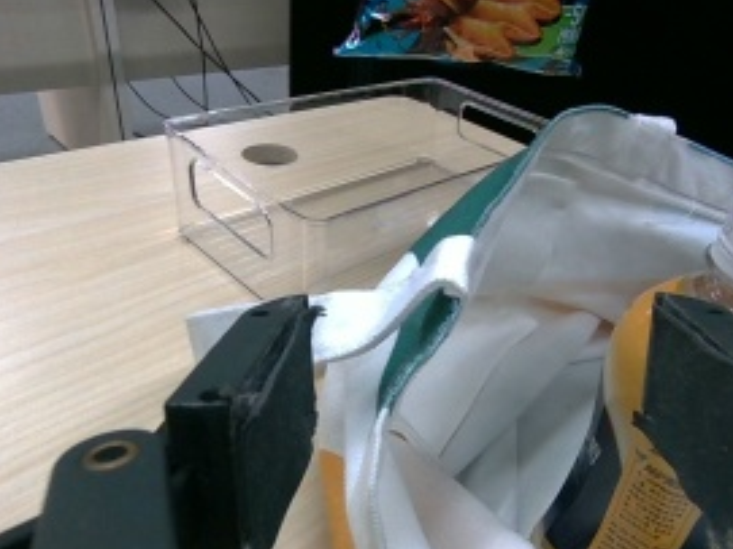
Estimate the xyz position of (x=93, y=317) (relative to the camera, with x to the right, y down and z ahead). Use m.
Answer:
(-0.146, 0.024, 0.336)

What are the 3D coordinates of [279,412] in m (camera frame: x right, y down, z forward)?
(-0.012, 0.019, 0.084)

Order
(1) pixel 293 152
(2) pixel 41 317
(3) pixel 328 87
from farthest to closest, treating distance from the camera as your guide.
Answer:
1. (3) pixel 328 87
2. (1) pixel 293 152
3. (2) pixel 41 317

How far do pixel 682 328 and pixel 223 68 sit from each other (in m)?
1.77

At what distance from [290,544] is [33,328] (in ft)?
0.61

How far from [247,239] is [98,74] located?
4.727 ft

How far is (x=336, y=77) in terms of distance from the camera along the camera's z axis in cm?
156.6

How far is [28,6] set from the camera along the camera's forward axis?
141.2 centimetres

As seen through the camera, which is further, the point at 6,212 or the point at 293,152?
the point at 293,152

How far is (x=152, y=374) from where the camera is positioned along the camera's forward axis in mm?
302

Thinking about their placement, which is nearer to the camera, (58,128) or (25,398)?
(25,398)

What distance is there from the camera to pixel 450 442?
25.7 centimetres

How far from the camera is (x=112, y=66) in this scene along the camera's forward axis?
156.6 cm

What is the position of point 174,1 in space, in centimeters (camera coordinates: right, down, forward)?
(-47.9, -69.0, 156.9)

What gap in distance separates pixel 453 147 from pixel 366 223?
1.033ft

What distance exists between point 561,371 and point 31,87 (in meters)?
1.57

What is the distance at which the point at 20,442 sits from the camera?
263 millimetres

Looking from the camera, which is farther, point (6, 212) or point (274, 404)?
point (6, 212)

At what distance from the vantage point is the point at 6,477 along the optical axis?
0.815ft

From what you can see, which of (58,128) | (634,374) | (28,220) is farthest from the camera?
(58,128)

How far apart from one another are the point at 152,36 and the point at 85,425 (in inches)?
60.56

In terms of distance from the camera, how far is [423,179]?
21.08 inches

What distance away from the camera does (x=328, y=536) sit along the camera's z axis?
0.761 feet
